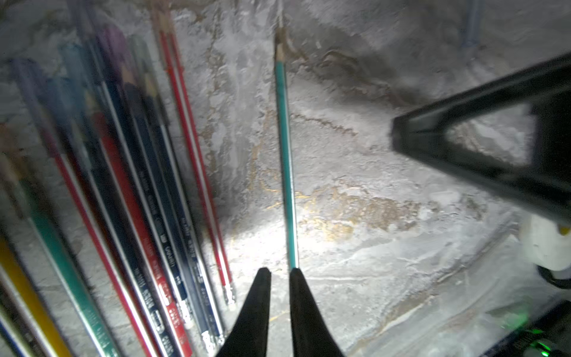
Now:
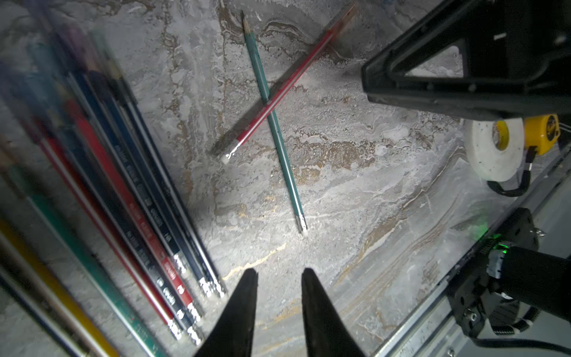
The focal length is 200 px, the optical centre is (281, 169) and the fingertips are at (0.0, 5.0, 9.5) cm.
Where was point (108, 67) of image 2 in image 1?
[145, 81]
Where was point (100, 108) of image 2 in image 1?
[130, 126]
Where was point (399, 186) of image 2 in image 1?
[437, 257]
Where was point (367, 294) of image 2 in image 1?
out of view
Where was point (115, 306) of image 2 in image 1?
[101, 346]
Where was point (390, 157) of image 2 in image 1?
[433, 223]
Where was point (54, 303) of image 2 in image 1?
[37, 336]
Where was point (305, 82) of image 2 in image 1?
[356, 125]
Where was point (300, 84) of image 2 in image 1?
[349, 126]
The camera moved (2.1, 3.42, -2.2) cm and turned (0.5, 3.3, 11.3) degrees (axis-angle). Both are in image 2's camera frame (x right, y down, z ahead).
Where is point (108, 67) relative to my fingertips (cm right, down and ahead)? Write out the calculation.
Match in image 1: (145, 81)
Lens distortion: small
With the camera's turn undone = (145, 81) rotated by (-0.5, -3.3, -11.3) degrees = (113, 110)
Disparity in y = 110 - 67 = 43 px
Pixels from centre = 110 - 169 = -59 px
Depth = (focal length * move down - pixels from centre * move ahead) / disparity = (200 * 3.42 - (-59) * (-2.2)) / 43 = (684 - 129.8) / 43 = 554.2 / 43 = 12.9 cm
Right of the camera ≈ -11.2 cm
Down from the camera ≈ -6.2 cm
Offset = (right, down, depth) - fingertips = (-11.2, -6.2, 12.9) - (0.0, 5.0, 9.5) = (-11.2, -11.2, 3.4) cm
Between the fingers? no
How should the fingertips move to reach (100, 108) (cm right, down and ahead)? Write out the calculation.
Match in image 1: (130, 126)
Lens distortion: small
With the camera's turn undone = (130, 126) rotated by (-0.5, -3.3, -11.3) degrees = (106, 159)
Disparity in y = 159 - 108 = 51 px
Pixels from centre = 159 - 169 = -10 px
Depth = (focal length * move down - pixels from centre * move ahead) / disparity = (200 * 3.42 - (-10) * (-2.2)) / 51 = (684 - 22) / 51 = 662 / 51 = 13.0 cm
Right of the camera ≈ -11.8 cm
Down from the camera ≈ -3.7 cm
Offset = (right, down, depth) - fingertips = (-11.8, -3.7, 13.0) - (0.0, 5.0, 9.5) = (-11.8, -8.7, 3.5) cm
Between the fingers? no
